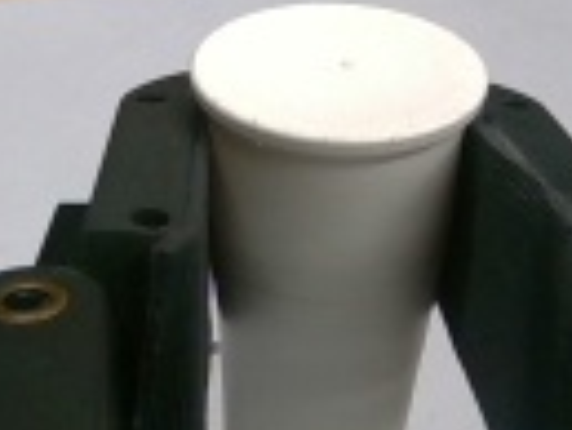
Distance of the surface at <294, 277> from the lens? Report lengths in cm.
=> 10 centimetres
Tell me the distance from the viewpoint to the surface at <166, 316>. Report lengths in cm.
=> 8 centimetres
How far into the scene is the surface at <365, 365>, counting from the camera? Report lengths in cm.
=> 11 centimetres
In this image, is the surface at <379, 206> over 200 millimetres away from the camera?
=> nope
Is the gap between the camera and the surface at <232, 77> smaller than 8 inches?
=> yep
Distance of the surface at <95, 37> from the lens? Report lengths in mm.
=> 375 millimetres
